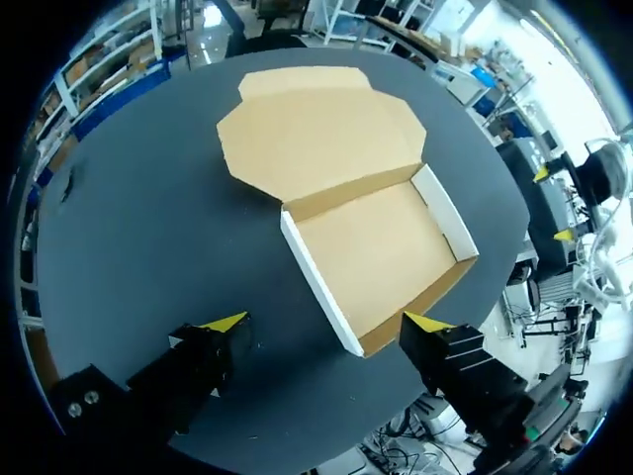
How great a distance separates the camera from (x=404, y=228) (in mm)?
247

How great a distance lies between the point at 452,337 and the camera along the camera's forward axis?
0.063 meters

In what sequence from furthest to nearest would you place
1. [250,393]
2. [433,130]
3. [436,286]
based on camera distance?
[433,130], [436,286], [250,393]

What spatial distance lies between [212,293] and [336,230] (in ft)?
0.477

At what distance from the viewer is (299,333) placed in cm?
18.7

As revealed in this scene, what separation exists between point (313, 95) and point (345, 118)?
5.2cm

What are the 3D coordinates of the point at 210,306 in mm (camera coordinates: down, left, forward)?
(59, 112, 174)

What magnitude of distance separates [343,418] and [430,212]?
28.4 cm

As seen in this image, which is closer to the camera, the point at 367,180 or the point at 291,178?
the point at 291,178

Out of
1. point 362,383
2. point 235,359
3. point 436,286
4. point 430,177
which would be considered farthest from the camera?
point 430,177

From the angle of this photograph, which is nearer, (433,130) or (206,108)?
(206,108)

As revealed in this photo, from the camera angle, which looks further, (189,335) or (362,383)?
(362,383)

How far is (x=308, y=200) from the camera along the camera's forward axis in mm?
192

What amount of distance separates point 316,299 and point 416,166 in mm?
210

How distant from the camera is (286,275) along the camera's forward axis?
200 mm

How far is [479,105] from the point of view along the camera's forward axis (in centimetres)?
216.4

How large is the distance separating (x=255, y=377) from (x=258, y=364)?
15 mm

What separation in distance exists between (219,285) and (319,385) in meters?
0.141

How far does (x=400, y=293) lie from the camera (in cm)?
22.2

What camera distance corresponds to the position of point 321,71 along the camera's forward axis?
208 mm

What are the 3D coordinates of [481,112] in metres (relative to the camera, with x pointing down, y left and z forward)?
(-2.260, -2.645, 2.241)

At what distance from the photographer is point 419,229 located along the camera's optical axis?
25.3cm

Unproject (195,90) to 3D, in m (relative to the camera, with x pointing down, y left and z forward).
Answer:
(-0.280, 0.236, 0.242)
